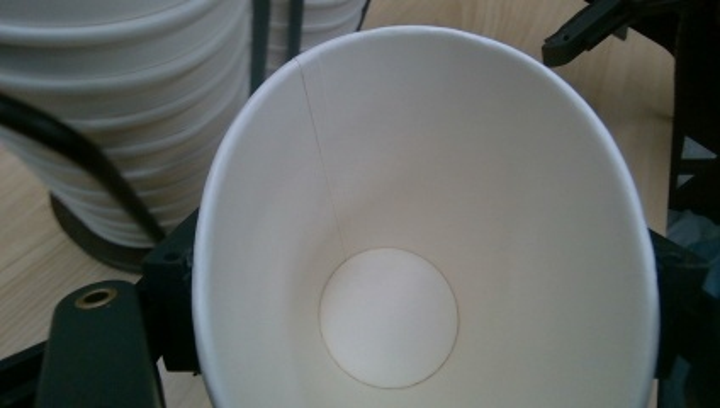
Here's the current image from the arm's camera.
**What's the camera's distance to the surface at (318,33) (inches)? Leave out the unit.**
7.2

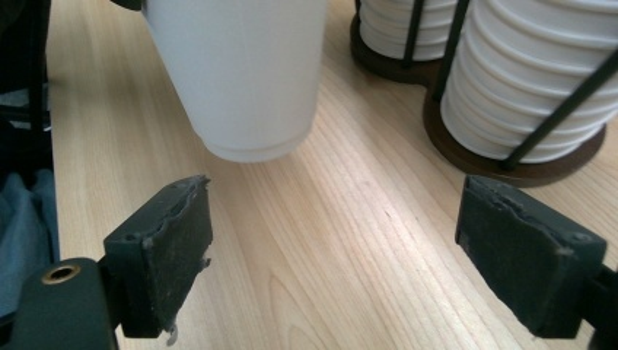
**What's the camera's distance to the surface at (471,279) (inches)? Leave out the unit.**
6.8

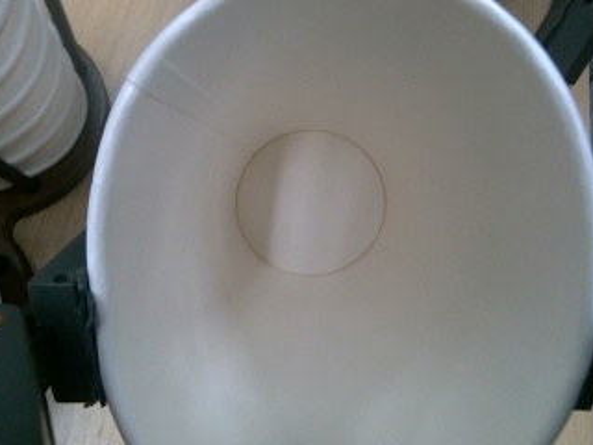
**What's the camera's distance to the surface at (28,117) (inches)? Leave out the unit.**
5.8

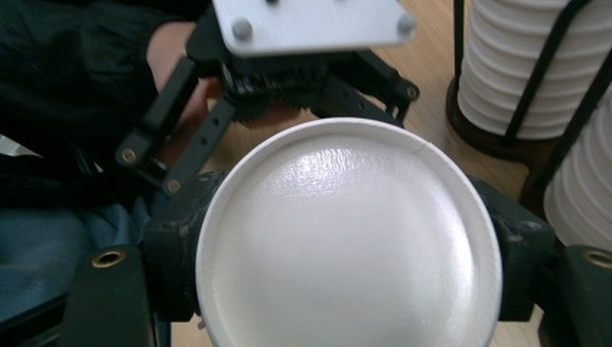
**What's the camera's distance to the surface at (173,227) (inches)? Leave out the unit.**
2.8

